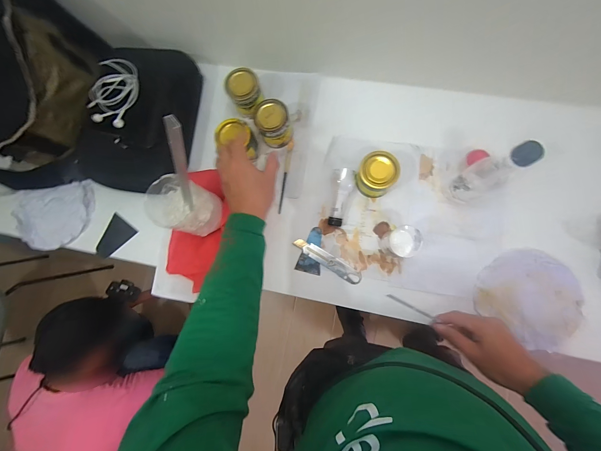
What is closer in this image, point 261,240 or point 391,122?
point 261,240

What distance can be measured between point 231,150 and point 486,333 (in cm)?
48.1

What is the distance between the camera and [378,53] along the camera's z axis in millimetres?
574

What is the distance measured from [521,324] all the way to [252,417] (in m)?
1.08

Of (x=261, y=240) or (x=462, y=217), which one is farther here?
(x=462, y=217)

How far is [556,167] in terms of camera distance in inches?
20.80

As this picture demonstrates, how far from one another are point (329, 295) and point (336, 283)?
0.03 metres

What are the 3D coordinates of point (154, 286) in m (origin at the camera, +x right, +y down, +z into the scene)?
(-0.320, 0.134, 0.590)

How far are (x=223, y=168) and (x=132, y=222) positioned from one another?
334 millimetres

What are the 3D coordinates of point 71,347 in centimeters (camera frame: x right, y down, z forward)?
(-63.4, 33.7, 74.5)

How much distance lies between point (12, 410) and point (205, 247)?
2.496 ft

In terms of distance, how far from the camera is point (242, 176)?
1.348 ft

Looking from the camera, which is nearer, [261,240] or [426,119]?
[261,240]

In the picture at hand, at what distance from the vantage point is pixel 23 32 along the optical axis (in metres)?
0.45

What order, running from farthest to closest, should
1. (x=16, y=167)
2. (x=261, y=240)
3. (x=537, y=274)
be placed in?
(x=16, y=167)
(x=537, y=274)
(x=261, y=240)

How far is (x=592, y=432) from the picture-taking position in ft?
0.99

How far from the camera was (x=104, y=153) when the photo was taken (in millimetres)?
571

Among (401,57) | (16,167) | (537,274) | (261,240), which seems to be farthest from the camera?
(16,167)

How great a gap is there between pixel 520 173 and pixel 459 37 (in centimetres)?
28.9

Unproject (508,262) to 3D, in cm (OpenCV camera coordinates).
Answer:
(40.3, 7.1, 52.2)

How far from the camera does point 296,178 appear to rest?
0.59 meters

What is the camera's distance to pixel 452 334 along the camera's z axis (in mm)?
432

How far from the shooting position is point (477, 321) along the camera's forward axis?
413 mm
